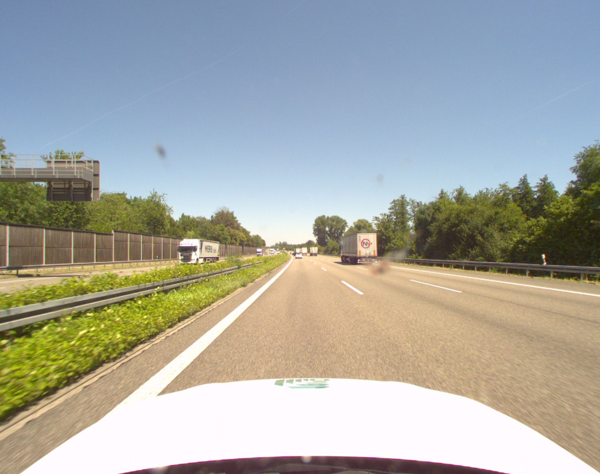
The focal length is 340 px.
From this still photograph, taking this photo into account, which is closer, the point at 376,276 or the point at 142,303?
the point at 142,303

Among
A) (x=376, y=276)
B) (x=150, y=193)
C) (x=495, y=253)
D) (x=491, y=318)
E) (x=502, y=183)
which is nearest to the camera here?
(x=491, y=318)

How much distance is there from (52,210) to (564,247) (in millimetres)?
45585

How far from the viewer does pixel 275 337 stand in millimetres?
6160

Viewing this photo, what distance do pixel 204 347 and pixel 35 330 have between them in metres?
2.65

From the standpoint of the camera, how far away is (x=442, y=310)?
874 centimetres

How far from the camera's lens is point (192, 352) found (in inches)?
207

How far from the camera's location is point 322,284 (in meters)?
16.8

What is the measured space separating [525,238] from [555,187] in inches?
1722

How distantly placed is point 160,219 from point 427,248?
46.3 metres

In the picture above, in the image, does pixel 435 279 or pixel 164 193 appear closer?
pixel 435 279

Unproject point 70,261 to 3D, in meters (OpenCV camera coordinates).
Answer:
(-24.45, 2.60, 35.69)

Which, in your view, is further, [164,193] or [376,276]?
[164,193]

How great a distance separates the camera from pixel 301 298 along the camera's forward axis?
459 inches

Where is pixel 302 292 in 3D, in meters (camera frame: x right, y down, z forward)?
(0.08, 2.23, 13.66)

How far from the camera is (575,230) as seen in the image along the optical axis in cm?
2100

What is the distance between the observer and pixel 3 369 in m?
3.40

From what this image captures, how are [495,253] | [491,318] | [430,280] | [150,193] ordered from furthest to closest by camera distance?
[150,193]
[495,253]
[430,280]
[491,318]

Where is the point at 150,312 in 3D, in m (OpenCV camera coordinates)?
(-3.36, 1.69, 7.50)

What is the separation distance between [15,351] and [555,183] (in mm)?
71710

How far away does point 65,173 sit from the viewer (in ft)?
76.8

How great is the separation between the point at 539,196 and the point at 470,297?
61.5m

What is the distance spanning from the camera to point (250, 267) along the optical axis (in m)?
26.8
